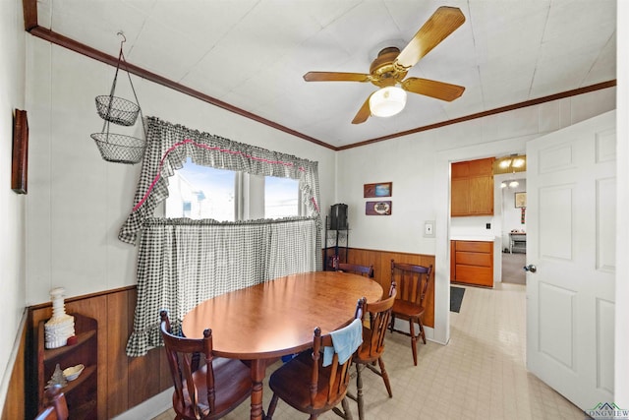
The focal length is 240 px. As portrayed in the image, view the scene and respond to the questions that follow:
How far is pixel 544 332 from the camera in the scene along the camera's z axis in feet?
6.75

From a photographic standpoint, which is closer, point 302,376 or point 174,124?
point 302,376

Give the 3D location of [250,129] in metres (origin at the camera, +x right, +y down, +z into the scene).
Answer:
(-0.68, -0.85, 2.52)

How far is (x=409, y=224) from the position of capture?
3.02m

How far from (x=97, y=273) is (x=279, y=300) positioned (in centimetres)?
122

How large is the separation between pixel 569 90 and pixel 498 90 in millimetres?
572

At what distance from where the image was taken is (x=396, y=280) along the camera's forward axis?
3.06 m

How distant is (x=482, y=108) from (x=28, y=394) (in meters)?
3.92

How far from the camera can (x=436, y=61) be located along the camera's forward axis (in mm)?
1658

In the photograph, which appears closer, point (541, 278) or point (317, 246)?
point (541, 278)

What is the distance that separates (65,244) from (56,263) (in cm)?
11

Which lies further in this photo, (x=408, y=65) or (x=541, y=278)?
(x=541, y=278)

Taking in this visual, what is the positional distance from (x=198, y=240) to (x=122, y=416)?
1.25 meters

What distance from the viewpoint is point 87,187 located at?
154cm

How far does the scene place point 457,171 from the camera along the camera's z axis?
5113 millimetres

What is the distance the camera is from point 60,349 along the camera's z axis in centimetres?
131

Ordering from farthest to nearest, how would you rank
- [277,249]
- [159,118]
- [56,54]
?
1. [277,249]
2. [159,118]
3. [56,54]

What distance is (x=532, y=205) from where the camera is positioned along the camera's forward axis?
2.19 meters

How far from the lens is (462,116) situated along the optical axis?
2596 millimetres

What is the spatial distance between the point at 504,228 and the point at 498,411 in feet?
27.8

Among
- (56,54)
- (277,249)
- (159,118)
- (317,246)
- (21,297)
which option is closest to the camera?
(21,297)

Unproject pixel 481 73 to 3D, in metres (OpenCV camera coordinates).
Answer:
(1.26, -1.03, 1.81)

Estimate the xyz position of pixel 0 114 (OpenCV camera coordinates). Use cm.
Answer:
(-103, -31, 79)
